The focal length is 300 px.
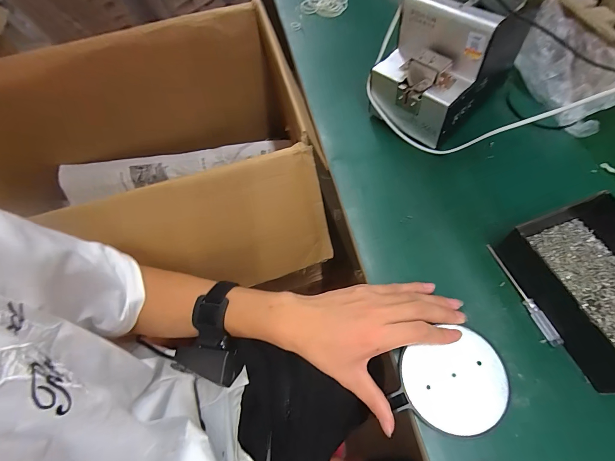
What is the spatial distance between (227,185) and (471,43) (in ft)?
1.070

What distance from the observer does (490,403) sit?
0.264 meters

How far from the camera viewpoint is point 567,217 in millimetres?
336

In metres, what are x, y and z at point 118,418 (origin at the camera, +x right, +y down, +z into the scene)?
(-0.138, 0.138, 0.230)

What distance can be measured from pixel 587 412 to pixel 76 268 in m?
0.469

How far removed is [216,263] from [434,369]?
0.291 meters

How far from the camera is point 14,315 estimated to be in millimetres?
226

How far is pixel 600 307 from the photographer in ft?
0.963

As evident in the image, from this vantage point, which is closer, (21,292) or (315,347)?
(21,292)

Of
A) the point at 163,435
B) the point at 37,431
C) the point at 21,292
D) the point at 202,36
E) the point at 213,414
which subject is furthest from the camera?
the point at 202,36

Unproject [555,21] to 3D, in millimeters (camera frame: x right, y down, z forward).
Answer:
(345, -289, 406)

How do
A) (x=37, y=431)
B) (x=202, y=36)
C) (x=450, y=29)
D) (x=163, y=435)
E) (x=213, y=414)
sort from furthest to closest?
(x=202, y=36) → (x=213, y=414) → (x=450, y=29) → (x=163, y=435) → (x=37, y=431)

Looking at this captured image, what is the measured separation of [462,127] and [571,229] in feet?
0.642

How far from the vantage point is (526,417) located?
263 millimetres

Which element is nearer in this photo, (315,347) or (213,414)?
(315,347)

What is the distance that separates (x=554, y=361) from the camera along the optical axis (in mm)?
280

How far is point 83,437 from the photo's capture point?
206mm

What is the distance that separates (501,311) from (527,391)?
0.074 meters

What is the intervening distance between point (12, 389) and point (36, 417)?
2.2 cm

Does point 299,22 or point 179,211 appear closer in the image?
point 179,211

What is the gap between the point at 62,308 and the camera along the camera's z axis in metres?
0.262

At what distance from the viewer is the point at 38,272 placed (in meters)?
0.234

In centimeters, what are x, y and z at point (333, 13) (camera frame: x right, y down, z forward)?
(5.4, -43.8, 61.8)
